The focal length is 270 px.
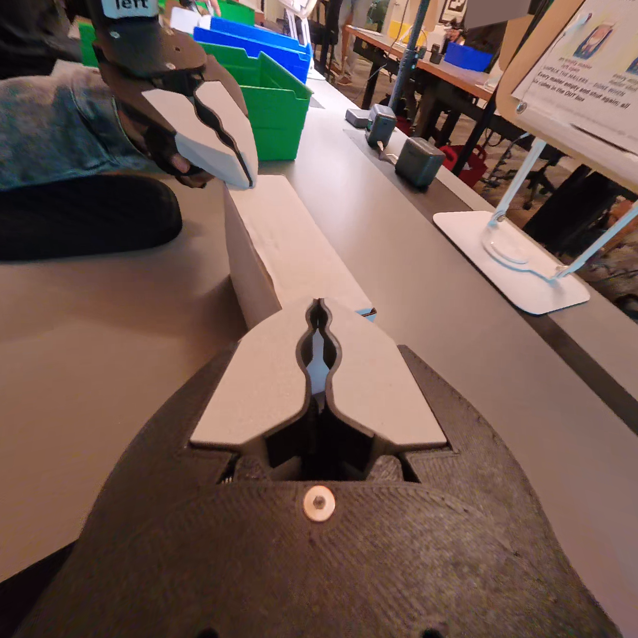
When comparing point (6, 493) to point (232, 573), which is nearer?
point (232, 573)

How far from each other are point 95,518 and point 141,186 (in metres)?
0.370

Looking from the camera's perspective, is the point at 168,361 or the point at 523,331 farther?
the point at 523,331

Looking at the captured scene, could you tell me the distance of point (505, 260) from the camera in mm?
406

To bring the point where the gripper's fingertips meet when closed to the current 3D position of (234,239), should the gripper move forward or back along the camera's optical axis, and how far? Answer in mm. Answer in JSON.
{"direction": "forward", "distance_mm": 75}

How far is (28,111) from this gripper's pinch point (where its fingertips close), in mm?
317

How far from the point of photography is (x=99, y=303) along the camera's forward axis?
23.9 cm

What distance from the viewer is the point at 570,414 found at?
26.7 cm

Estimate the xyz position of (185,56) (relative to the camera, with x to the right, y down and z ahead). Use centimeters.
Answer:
(-10.4, -20.5, 20.9)

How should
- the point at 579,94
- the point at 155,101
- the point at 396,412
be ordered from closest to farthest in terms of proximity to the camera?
the point at 396,412 < the point at 155,101 < the point at 579,94

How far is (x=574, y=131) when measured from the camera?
11.72 inches

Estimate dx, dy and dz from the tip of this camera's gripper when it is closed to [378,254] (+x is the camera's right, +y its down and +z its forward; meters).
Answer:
(0.081, -0.080, 0.221)

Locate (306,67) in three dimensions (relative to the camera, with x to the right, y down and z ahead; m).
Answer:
(-0.032, -0.644, 0.685)

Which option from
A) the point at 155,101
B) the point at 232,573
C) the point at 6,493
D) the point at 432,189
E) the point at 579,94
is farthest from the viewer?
the point at 432,189

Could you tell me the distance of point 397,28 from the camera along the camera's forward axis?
8.055 feet

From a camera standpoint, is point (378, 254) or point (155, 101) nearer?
point (155, 101)

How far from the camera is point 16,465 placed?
0.162 m

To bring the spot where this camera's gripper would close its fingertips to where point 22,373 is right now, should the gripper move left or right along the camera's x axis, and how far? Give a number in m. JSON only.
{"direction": "left", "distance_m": 0.213}

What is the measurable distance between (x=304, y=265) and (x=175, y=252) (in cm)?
20.0

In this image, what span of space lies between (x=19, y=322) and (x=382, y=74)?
436.7 cm

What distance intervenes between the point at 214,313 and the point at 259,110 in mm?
329

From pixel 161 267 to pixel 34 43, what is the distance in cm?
91.6

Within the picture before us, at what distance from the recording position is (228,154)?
0.633 feet

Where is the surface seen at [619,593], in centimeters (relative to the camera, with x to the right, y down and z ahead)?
(20.6, 18.9, 18.4)

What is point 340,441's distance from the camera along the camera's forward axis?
2.87 inches

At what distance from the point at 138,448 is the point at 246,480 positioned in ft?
0.092

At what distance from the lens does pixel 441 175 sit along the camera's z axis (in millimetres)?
583
